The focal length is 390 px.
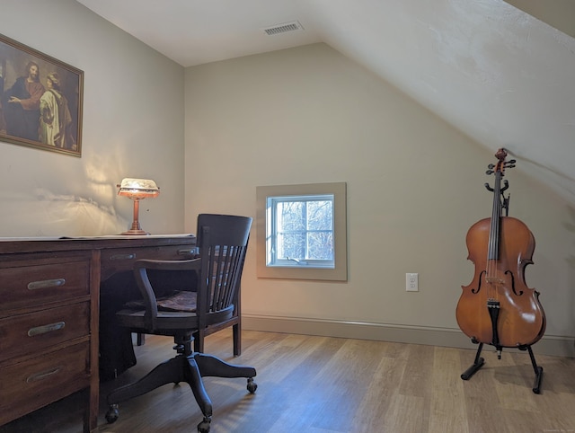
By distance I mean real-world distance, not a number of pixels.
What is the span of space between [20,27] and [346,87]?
6.70 feet

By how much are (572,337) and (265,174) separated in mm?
2311

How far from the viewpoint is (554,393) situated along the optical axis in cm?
186

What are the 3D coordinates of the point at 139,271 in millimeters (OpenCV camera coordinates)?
(-605, 226, 1607)

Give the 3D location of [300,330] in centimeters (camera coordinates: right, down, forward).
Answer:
(10, 85, 295)

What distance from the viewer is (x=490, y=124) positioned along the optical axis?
6.61 feet

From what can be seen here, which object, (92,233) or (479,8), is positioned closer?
(479,8)

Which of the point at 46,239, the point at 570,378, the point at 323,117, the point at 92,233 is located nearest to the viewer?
the point at 46,239

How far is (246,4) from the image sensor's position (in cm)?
249

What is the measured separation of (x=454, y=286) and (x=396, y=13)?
176 centimetres

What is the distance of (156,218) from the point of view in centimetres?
304

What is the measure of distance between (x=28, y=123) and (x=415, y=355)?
2604 mm

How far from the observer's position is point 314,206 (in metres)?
3.09

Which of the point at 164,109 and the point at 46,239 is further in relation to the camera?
the point at 164,109

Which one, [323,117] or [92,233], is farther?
[323,117]

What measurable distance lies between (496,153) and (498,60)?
1.06m

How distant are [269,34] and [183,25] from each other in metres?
0.60

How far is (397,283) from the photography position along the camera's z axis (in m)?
2.75

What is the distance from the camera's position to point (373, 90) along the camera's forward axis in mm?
2852

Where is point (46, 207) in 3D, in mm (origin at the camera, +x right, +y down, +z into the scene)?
(-1360, -53, 2215)

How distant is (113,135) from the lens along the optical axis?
8.83 feet

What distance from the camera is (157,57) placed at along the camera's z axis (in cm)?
313

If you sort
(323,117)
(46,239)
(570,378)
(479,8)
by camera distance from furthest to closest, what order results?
1. (323,117)
2. (570,378)
3. (46,239)
4. (479,8)
